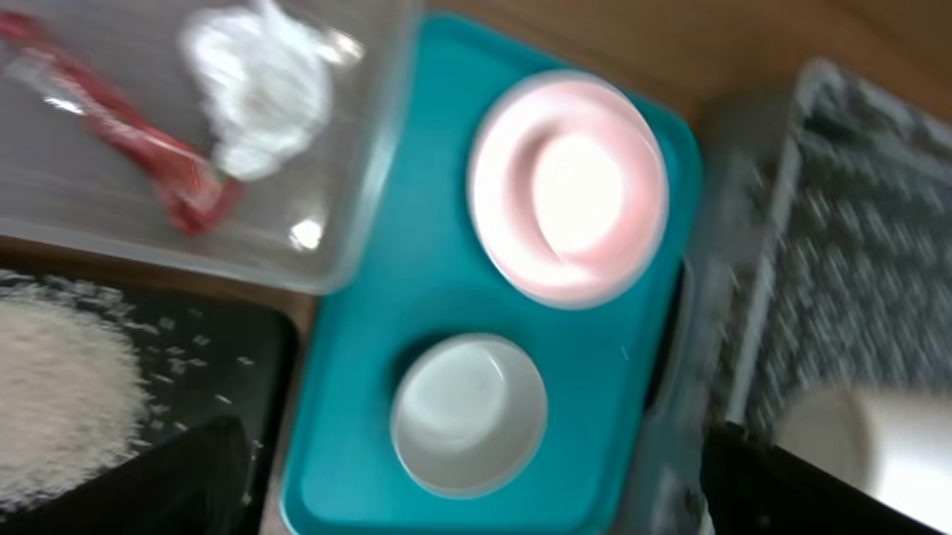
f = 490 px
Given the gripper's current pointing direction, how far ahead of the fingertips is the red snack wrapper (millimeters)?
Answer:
216 mm
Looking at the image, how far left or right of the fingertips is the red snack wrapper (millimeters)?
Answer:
173 mm left
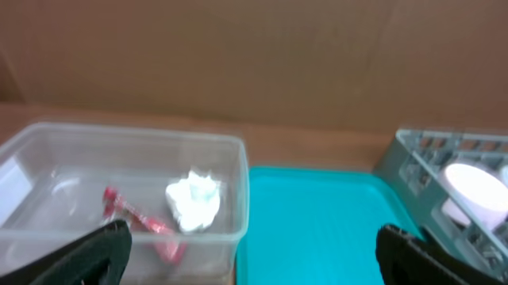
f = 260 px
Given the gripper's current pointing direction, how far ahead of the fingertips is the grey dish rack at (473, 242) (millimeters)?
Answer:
184 mm
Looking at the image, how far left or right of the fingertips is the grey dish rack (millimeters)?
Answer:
299 mm right
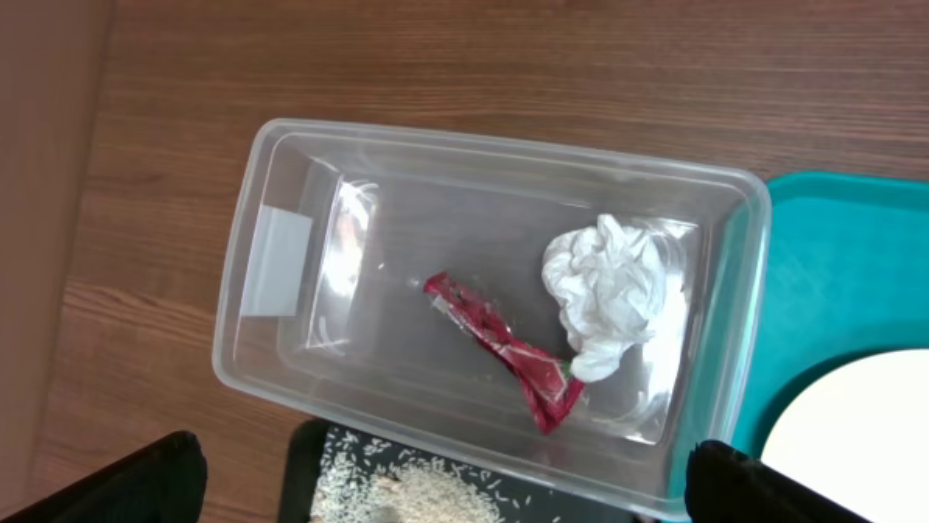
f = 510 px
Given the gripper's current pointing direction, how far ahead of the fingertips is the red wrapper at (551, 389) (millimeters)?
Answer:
214 mm
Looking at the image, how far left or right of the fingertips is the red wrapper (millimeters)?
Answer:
72 mm right
